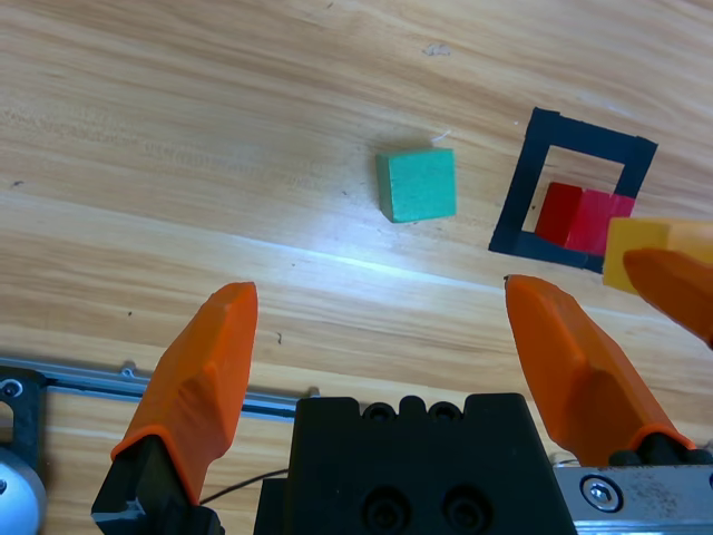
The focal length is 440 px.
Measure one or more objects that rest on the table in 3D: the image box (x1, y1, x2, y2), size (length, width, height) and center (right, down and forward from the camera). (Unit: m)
- green cube: [377, 148, 457, 223]; [0.044, 0.041, 0.041]; [0.035, -0.055, 0.280] m

